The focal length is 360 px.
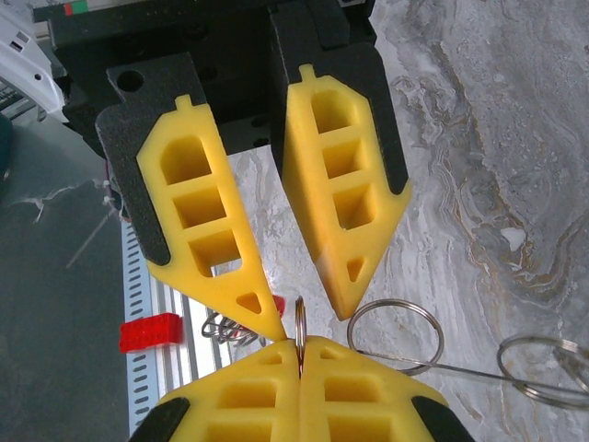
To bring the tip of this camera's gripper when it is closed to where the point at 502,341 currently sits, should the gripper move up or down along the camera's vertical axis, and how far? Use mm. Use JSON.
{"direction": "down", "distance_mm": 62}

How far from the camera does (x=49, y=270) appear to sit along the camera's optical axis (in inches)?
20.02

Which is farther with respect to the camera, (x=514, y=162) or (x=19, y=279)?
(x=19, y=279)

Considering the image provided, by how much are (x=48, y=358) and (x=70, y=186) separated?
10.18 inches

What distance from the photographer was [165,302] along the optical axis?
0.419 meters

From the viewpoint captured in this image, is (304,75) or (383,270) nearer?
(304,75)

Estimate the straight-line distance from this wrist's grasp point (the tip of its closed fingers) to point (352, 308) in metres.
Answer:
0.019

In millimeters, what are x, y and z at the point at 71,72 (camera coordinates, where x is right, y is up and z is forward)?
(-56, 37, 88)

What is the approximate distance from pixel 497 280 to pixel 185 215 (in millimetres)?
301

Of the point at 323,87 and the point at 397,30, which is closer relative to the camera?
the point at 323,87

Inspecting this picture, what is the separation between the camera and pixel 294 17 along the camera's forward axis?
0.091 m

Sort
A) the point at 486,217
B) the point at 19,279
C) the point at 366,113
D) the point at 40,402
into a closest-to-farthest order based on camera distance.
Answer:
1. the point at 366,113
2. the point at 486,217
3. the point at 40,402
4. the point at 19,279

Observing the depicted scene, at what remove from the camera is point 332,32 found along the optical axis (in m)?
0.093

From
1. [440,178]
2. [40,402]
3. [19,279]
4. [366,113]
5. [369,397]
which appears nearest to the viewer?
[369,397]

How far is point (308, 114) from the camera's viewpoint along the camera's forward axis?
0.091 m

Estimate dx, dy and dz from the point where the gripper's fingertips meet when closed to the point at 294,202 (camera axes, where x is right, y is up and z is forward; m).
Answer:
(-0.001, 0.042, 0.027)

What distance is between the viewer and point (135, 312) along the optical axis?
0.428 meters

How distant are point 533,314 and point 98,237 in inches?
20.35

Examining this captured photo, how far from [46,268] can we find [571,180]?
644mm

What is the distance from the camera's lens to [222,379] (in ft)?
0.233

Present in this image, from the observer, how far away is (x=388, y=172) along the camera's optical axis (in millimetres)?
94

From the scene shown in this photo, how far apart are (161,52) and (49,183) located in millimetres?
615

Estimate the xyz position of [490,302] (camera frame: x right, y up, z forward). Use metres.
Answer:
(0.166, -0.069, 0.304)

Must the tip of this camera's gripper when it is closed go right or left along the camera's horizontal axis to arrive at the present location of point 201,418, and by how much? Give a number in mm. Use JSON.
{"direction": "left", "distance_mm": 17}

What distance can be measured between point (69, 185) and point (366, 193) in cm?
60.1

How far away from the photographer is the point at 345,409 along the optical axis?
0.060 m

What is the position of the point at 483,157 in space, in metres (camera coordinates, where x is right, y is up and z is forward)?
(0.186, 0.064, 0.353)
